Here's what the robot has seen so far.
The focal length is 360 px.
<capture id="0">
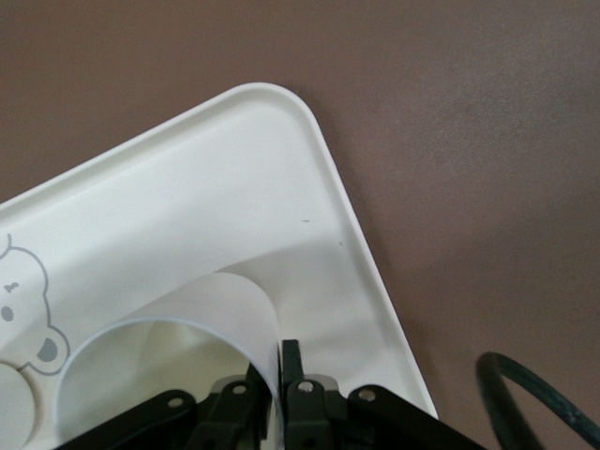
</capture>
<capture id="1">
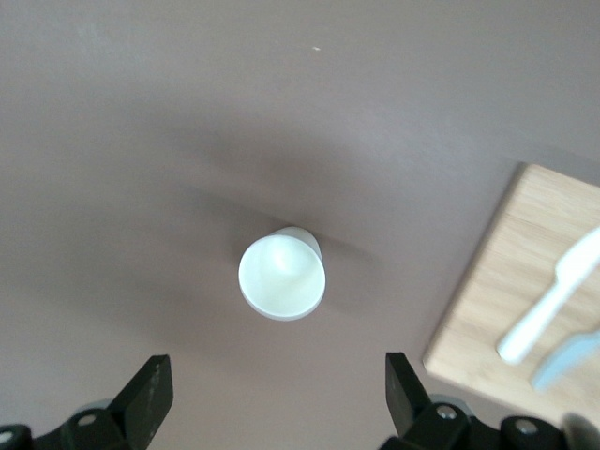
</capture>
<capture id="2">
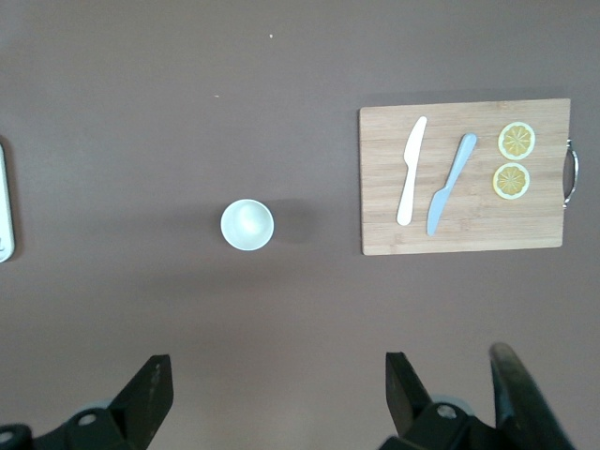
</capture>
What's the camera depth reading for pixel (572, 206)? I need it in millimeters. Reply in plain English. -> Looking through the camera, pixel (572, 206) is about 594 millimeters away.
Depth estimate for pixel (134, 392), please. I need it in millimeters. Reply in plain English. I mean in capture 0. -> Seen from the camera, pixel (134, 392) lies at a depth of 155 millimeters.
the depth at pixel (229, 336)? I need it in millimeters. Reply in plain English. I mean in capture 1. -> Pixel (229, 336) sits 422 millimeters from the camera.
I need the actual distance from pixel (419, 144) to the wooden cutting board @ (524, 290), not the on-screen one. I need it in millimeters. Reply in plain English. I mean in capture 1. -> The distance separating pixel (419, 144) and the wooden cutting board @ (524, 290) is roughly 178 millimeters.
